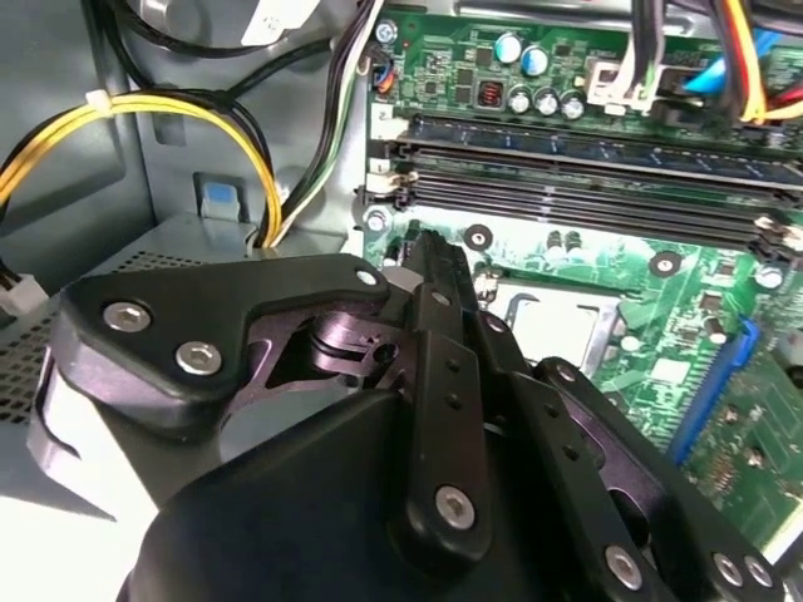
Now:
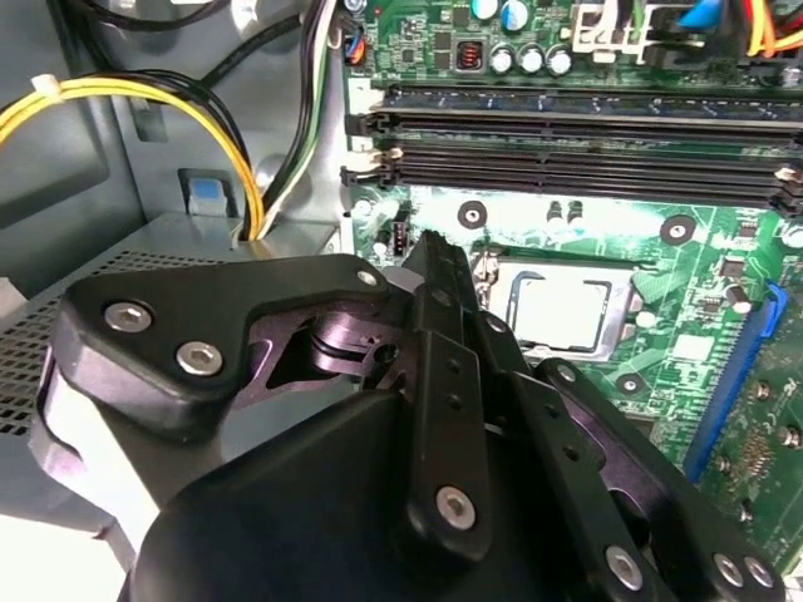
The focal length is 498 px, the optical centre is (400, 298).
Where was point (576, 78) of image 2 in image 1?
[585, 122]
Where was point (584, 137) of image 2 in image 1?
[587, 175]
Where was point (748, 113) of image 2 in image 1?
[737, 170]
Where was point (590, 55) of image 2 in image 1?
[602, 107]
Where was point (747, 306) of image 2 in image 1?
[722, 337]
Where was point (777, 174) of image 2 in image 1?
[756, 222]
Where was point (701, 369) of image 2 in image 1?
[676, 391]
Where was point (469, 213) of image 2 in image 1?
[476, 236]
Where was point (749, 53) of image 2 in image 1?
[743, 119]
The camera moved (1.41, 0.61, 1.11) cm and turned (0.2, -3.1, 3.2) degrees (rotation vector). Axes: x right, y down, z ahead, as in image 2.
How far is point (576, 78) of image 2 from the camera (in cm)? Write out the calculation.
In image 1: (585, 122)
Lens distortion: small
Corrected for the turn = (585, 122) rotated by (-0.2, 3.1, -3.2) degrees = (606, 109)
Shift in y = 109 - 78 = 31 px
Pixels from centre = 109 - 298 = -189 px
Depth = (focal length × move down - pixels from centre × move ahead) / shift = (498 × 0.61 - (-189) × 1.11) / 31 = (303.78 - (-209.79)) / 31 = 513.57 / 31 = 16.6 cm
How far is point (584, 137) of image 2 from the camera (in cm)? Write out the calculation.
In image 1: (587, 175)
Lens distortion: small
Corrected for the turn = (587, 175) rotated by (-0.2, 3.1, -3.2) degrees = (611, 163)
Shift in x = 611 - 584 = 27 px
Pixels from centre = 611 - 400 = 211 px
Depth = (focal length × move right - pixels from centre × move ahead) / shift = (498 × 1.41 - 211 × 1.11) / 27 = (702.18 - 234.21) / 27 = 467.97 / 27 = 17.3 cm
